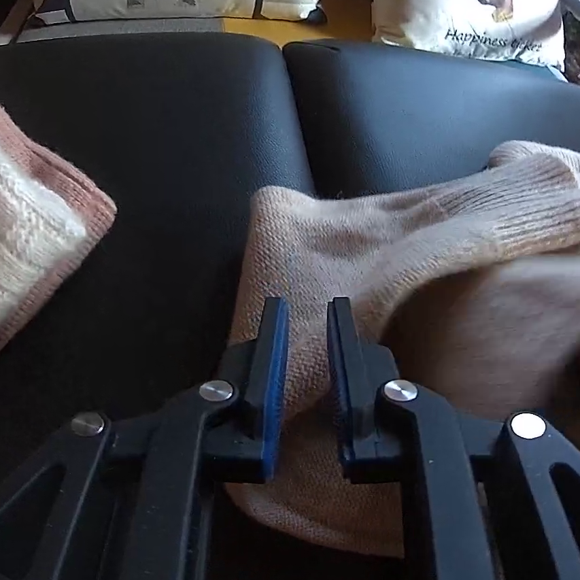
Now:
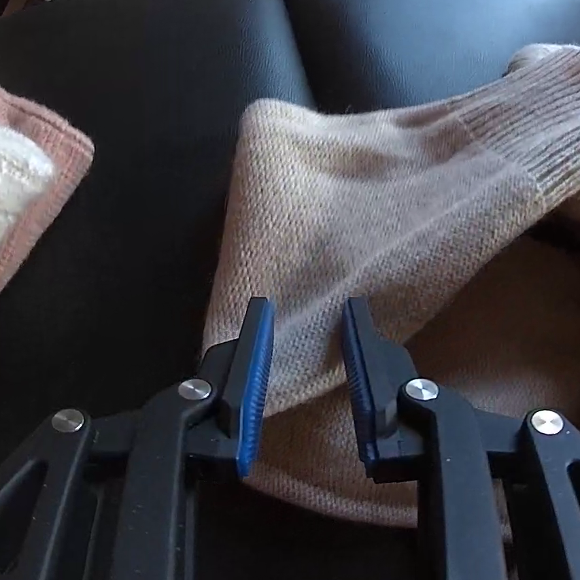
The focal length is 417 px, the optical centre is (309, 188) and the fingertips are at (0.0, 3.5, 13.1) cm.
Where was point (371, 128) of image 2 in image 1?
[359, 212]
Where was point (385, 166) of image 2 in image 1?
[369, 246]
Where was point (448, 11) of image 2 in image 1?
[438, 99]
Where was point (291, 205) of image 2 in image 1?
[290, 280]
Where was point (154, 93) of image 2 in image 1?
[167, 158]
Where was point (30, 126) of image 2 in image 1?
[58, 181]
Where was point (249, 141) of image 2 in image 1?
[256, 223]
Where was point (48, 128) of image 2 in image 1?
[76, 187]
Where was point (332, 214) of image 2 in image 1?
[324, 287]
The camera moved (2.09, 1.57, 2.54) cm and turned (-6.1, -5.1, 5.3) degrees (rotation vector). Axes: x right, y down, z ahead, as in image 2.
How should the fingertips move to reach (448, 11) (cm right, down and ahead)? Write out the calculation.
Match in image 1: (438, 99)
Lens distortion: too large to triangulate
Estimated depth ~ 27.3 cm
Right of the camera ~ 10.2 cm
Down from the camera ~ -12.9 cm
From the fingertips = (right, down, depth) - fingertips = (10.2, -12.9, 27.3) - (0.0, 3.5, 13.1) = (10.2, -16.4, 14.2) cm
If I closed now, would that point be between the fingertips? no
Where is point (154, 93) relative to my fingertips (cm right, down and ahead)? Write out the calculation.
Match in image 1: (167, 158)
Lens distortion: too large to triangulate
Estimated depth ~ 21.0 cm
Right of the camera ~ -8.3 cm
Down from the camera ~ -5.1 cm
From the fingertips = (right, down, depth) - fingertips = (-8.3, -5.1, 21.0) - (0.0, 3.5, 13.1) = (-8.3, -8.6, 7.9) cm
If I closed now, would that point be between the fingertips? no
